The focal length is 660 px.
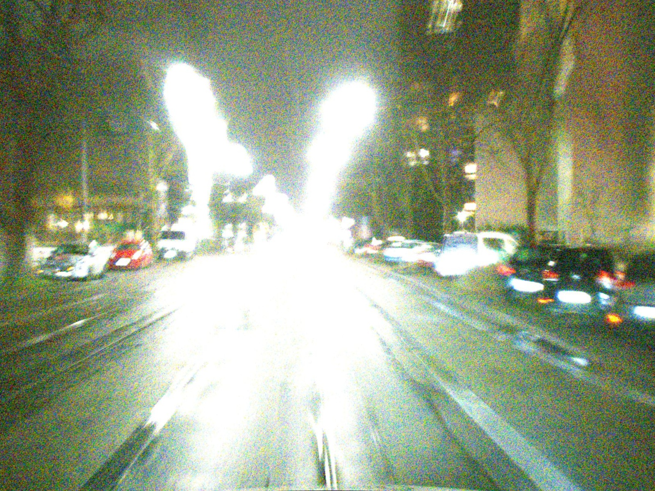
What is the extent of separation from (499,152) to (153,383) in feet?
162

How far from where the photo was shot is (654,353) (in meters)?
9.38

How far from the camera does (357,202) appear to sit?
7415cm

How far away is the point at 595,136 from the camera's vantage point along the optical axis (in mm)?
33247

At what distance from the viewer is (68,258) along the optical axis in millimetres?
24084

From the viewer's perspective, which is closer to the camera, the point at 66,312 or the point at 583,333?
the point at 583,333

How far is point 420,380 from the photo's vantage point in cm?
753

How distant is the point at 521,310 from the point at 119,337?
8831 mm

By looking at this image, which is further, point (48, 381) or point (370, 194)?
point (370, 194)

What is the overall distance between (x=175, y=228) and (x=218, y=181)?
25.8 m

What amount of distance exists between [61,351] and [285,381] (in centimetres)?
371

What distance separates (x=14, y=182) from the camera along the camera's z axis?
20893mm

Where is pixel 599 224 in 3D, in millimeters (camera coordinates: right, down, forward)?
(13642, -1009, 33109)

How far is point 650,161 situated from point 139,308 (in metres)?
27.2

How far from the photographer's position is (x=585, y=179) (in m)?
33.4

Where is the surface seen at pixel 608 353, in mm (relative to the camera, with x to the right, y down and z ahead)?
(3956, 1457, 9322)

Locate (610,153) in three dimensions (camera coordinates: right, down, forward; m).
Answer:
(14.09, -4.39, 32.91)

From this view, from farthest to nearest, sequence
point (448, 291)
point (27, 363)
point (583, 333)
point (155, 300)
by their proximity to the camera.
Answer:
1. point (448, 291)
2. point (155, 300)
3. point (583, 333)
4. point (27, 363)

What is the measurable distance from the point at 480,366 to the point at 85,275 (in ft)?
66.0

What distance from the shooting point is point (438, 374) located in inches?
311

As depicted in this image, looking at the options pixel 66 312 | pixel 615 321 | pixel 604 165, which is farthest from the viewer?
pixel 604 165

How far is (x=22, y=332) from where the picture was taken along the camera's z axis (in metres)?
10.9

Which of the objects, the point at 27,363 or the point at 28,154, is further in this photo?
the point at 28,154
